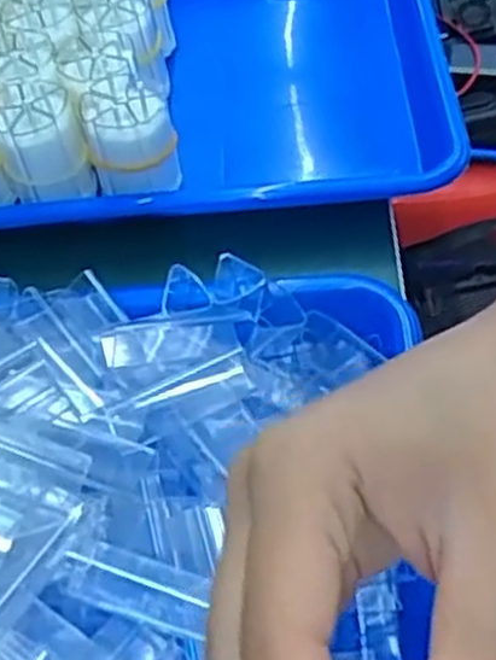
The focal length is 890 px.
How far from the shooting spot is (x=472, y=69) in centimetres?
92.3

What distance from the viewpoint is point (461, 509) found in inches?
7.70

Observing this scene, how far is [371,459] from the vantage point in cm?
19.6

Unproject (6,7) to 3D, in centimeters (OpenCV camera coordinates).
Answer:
(-12.9, -17.2, 46.2)

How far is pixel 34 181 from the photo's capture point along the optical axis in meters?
0.426

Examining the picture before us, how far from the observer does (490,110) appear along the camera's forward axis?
89.1 cm

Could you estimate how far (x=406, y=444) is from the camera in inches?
7.82

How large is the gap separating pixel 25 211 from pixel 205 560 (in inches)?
7.42

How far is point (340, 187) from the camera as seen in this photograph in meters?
0.418

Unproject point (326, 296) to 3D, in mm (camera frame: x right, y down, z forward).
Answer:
(33, -15, 380)

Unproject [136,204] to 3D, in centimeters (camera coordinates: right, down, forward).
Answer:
(-5.3, -6.0, 42.2)

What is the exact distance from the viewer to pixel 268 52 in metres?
0.608

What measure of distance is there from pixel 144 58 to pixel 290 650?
362 mm

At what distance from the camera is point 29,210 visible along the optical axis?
0.424 metres
